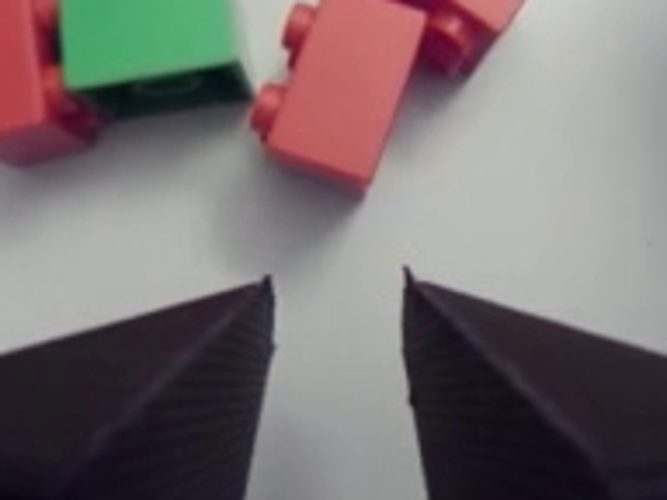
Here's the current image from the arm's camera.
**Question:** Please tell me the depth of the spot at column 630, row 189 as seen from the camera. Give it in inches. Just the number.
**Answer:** 6

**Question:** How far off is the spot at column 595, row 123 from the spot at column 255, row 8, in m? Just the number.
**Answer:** 0.08

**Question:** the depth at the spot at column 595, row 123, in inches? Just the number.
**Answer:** 6

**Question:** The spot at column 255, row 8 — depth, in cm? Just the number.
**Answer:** 16

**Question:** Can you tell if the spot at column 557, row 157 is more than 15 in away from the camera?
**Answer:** No

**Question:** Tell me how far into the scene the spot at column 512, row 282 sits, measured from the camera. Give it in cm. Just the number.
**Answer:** 16

